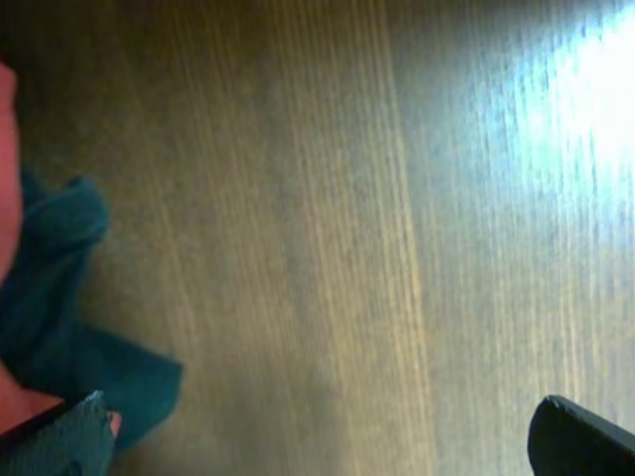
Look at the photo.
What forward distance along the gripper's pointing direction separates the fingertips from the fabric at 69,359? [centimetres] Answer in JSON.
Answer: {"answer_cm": 7.7}
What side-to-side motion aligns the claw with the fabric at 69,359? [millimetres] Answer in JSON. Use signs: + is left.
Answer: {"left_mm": 103}
